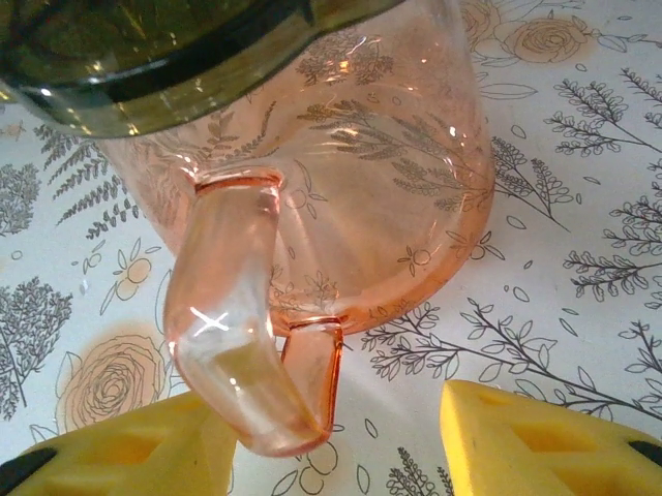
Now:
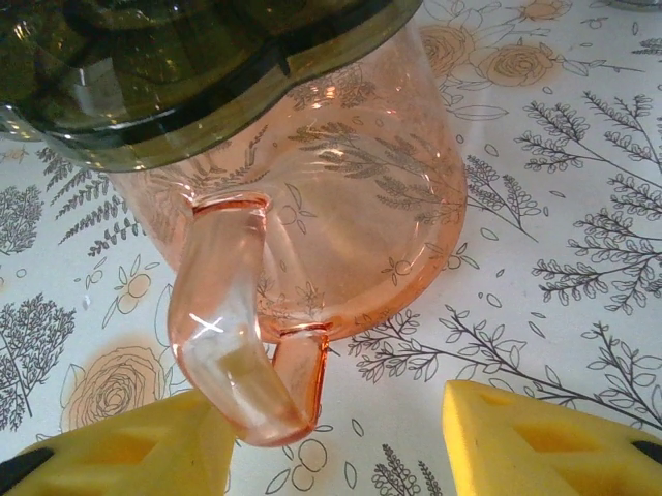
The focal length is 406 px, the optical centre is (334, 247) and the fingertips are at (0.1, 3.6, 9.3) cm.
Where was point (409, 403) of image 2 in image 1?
[427, 403]
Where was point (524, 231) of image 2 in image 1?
[555, 220]
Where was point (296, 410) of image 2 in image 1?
[309, 416]
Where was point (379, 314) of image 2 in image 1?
[395, 307]
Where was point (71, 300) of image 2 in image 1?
[68, 284]
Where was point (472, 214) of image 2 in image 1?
[497, 201]
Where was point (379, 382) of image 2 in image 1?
[394, 380]
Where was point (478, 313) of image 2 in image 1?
[503, 308]
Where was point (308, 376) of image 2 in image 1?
[323, 374]
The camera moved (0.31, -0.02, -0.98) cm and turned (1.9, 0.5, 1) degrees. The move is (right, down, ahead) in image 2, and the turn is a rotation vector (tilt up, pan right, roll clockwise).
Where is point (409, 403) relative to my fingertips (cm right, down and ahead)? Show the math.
Same point in image 1: (427, 403)
Lens distortion: small
Without the rotation = (427, 403) rotated by (-1.9, -0.5, -1) degrees = (427, 417)
Disparity in x = 427 − 409 = 18 px
Pixels from centre = 427 − 334 = 93 px
Depth = (focal length × move right − pixels from centre × move ahead) / disparity = (406 × 0.31 − 93 × (-0.98)) / 18 = (125.86 − (-91.14)) / 18 = 217 / 18 = 12.1 cm
Right of the camera = (x − centre x) × depth / focal length = (409 − 334) × 12.1 / 406 = 2.2 cm
Down from the camera = (y − centre y) × depth / focal length = (403 − 247) × 12.1 / 406 = 4.6 cm
Offset = (right, down, depth) − fingertips = (2.2, 4.6, 12.1) − (0.1, 3.6, 9.3) = (2.1, 1.0, 2.8) cm
Between the fingers? no
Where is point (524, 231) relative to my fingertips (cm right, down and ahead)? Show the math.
Same point in image 1: (555, 220)
Lens distortion: small
Without the rotation = (555, 220) rotated by (-1.9, -0.5, -1) degrees = (550, 230)
Disparity in x = 550 − 524 = 26 px
Pixels from centre = 550 − 334 = 216 px
Depth = (focal length × move right − pixels from centre × move ahead) / disparity = (406 × 0.31 − 216 × (-0.98)) / 26 = (125.86 − (-211.68)) / 26 = 337.54 / 26 = 13.0 cm
Right of the camera = (x − centre x) × depth / focal length = (524 − 334) × 13.0 / 406 = 6.1 cm
Down from the camera = (y − centre y) × depth / focal length = (231 − 247) × 13.0 / 406 = -0.5 cm
Offset = (right, down, depth) − fingertips = (6.1, -0.5, 13.0) − (0.1, 3.6, 9.3) = (6.0, -4.1, 3.7) cm
Between the fingers? no
